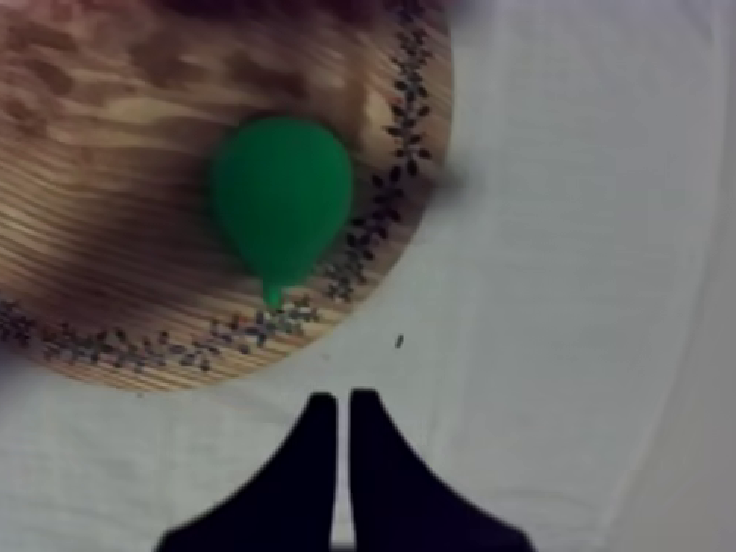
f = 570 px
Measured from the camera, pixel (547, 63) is 11.8 in away.
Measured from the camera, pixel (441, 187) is 12.0 in away.
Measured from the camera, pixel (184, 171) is 10.4 in away.
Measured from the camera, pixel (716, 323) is 14.7 in away.
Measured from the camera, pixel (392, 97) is 10.9 in away.
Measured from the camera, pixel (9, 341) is 9.8 in away.
